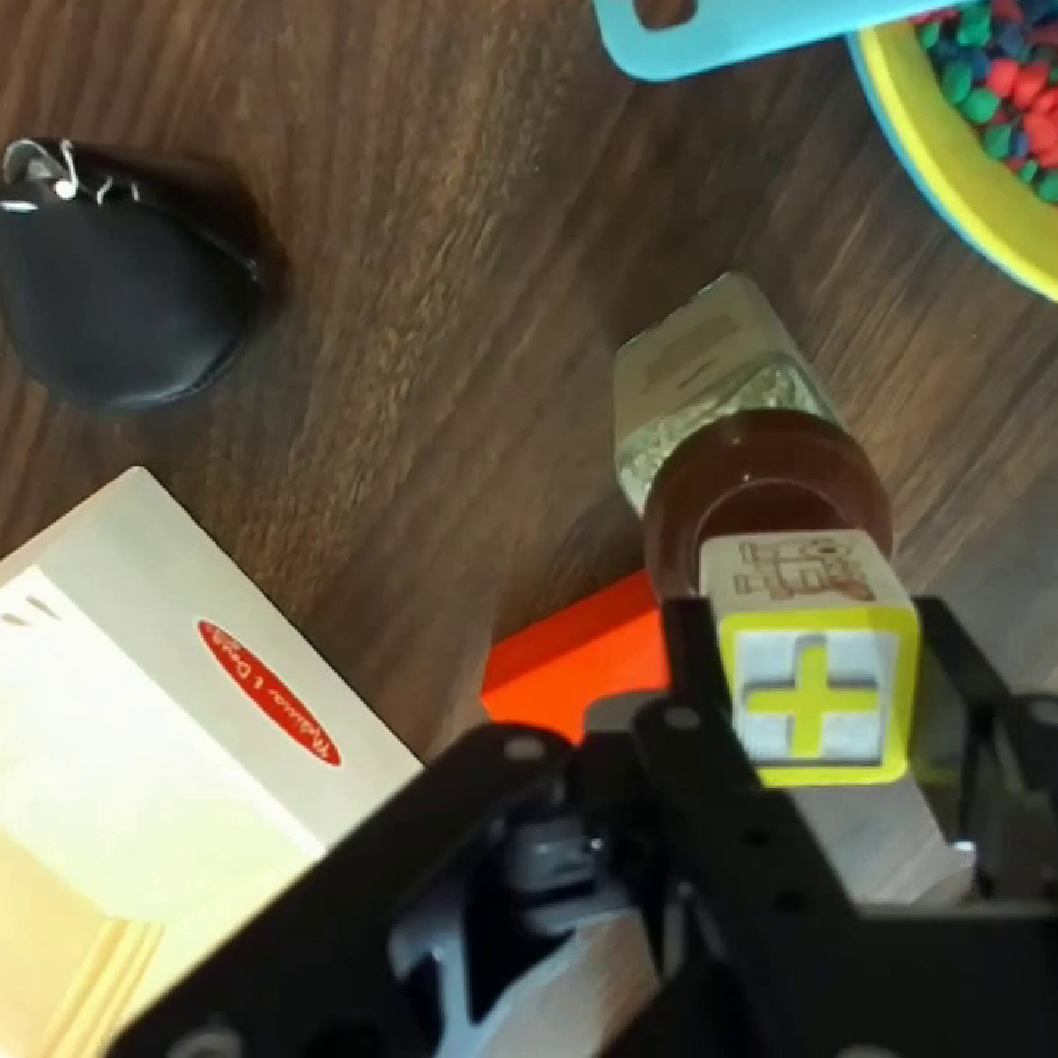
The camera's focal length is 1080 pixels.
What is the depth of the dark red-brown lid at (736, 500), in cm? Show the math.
True size ≈ 4.2 cm
Edges: (642, 522), (875, 470)
Apparent size = √((875 - 642)² + (522 - 470)²) = 239 px
Distance = focal length · true size / apparent size = 1080 · 4.2 / 239 = 19.0 cm
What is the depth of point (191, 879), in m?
0.357
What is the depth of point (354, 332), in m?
0.282
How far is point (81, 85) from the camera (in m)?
0.255
